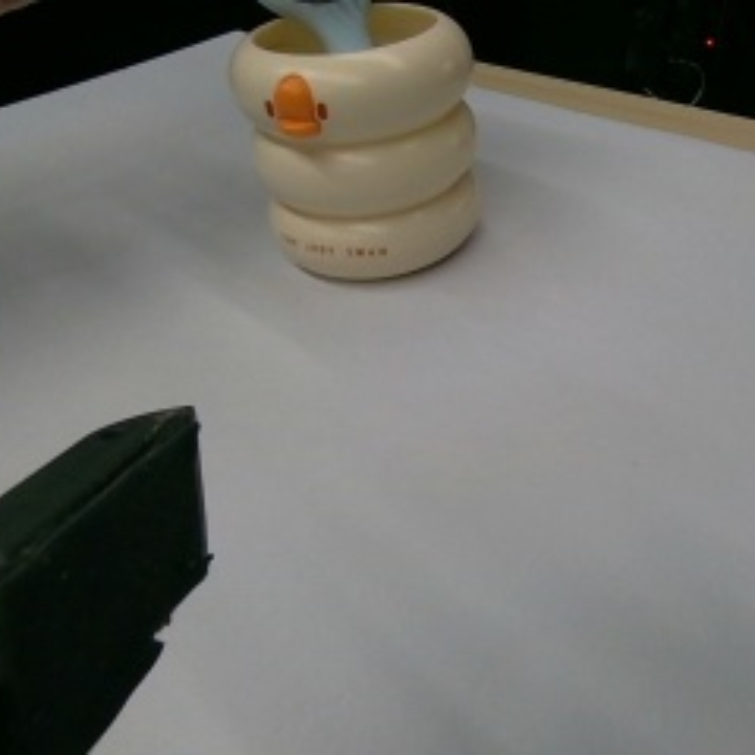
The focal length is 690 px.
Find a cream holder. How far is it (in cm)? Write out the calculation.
Position in the image: (360, 117)
Endpoints: (349, 53), (383, 274)
Apparent size = sqrt((383 - 349)^2 + (274 - 53)^2) = 224 px
Physical size: about 9.1 cm
Depth = focal length * physical size / apparent size = 690 * 9.1 / 224 = 28.0 cm
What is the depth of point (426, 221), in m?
0.30
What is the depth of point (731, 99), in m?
1.59
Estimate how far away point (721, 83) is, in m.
1.61
